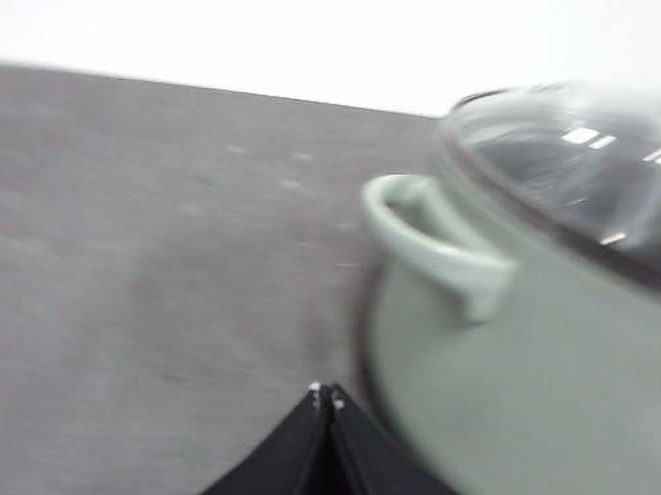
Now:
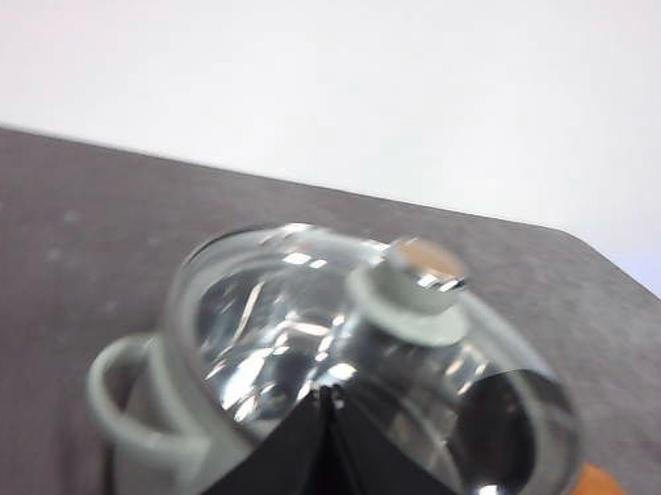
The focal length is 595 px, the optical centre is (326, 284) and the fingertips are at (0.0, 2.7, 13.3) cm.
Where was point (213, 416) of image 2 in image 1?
[525, 228]
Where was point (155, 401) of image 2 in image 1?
[440, 228]
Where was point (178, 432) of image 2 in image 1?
[475, 252]
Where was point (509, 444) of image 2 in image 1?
out of view
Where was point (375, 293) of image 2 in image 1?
out of view
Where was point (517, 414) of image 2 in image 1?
out of view
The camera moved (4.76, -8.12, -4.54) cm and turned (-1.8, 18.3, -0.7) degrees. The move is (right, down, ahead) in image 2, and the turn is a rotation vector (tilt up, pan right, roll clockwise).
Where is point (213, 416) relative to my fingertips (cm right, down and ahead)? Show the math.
In image 1: (525, 228)
Lens distortion: small
Without the rotation = (525, 228) rotated by (1.8, -18.3, 0.7) degrees = (329, 214)
Shift in y = 214 − 416 = -202 px
Pixels from centre = 214 − 284 = -70 px
Depth = (focal length × move down − pixels from centre × move ahead) / shift = (595 × (-8.12) − (-70) × (-4.54)) / (-202) = (-4831.4 − 317.8) / (-202) = -5149.2 / (-202) = 25.5 cm
Right of the camera = (x − centre x) × depth / focal length = (213 − 326) × 25.5 / 595 = -4.8 cm
Down from the camera = (y − centre y) × depth / focal length = (416 − 284) × 25.5 / 595 = 5.7 cm
From the fingertips = (right, down, depth) − fingertips = (-4.8, 5.7, 25.5) − (0.0, 2.7, 13.3) = (-4.8, 3.0, 12.2) cm
Is that point where the fingertips would close? no
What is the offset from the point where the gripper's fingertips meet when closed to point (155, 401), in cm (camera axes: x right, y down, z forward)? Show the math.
In image 1: (440, 228)
Lens distortion: small
Without the rotation = (440, 228) rotated by (1.8, -18.3, 0.7) degrees = (249, 210)
Shift in y = 210 − 401 = -191 px
Pixels from centre = 210 − 284 = -74 px
Depth = (focal length × move down − pixels from centre × move ahead) / shift = (595 × (-8.12) − (-74) × (-4.54)) / (-191) = (-4831.4 − 335.96) / (-191) = -5167.36 / (-191) = 27.1 cm
Right of the camera = (x − centre x) × depth / focal length = (155 − 326) × 27.1 / 595 = -7.8 cm
Down from the camera = (y − centre y) × depth / focal length = (401 − 284) × 27.1 / 595 = 5.3 cm
From the fingertips = (right, down, depth) − fingertips = (-7.8, 5.3, 27.1) − (0.0, 2.7, 13.3) = (-7.8, 2.6, 13.8) cm
Is that point where the fingertips would close? no
